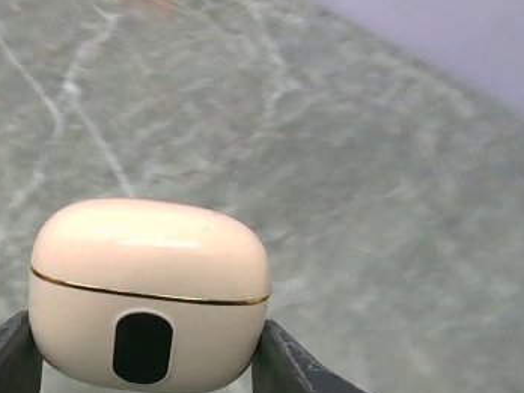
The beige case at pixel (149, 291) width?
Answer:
approximately 5.2cm
